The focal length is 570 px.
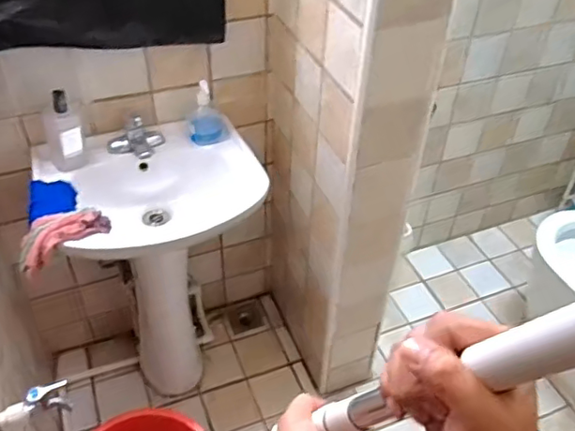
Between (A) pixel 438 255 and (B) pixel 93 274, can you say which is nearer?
(B) pixel 93 274

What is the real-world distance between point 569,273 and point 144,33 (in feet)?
4.561

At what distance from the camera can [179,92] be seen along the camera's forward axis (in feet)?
4.736

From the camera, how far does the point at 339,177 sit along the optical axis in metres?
1.284

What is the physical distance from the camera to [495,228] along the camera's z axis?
2444mm

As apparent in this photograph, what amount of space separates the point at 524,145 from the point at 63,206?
1.722 metres

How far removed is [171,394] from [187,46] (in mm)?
1029

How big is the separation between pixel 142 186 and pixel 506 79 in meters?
1.248

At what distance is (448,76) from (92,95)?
3.502 ft

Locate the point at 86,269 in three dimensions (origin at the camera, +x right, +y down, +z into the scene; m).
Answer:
(-0.602, 0.162, 1.699)

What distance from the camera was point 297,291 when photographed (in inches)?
74.81

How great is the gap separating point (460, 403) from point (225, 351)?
64.29 inches

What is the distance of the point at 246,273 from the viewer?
6.513 feet

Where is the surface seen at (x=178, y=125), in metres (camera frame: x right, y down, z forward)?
(-0.284, -0.236, 1.479)

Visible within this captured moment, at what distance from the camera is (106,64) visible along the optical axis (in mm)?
1316

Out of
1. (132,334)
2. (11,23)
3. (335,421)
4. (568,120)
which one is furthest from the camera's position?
(568,120)

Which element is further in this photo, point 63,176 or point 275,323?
point 275,323

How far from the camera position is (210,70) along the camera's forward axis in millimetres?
1429

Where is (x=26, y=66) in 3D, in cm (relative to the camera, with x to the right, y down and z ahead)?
(-57.7, -33.1, 125.4)

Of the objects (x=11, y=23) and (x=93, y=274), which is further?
(x=93, y=274)

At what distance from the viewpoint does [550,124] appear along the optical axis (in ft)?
7.134

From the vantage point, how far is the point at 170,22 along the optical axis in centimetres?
127.6

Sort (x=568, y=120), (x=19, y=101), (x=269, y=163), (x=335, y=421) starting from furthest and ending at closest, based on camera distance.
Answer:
(x=568, y=120), (x=269, y=163), (x=19, y=101), (x=335, y=421)
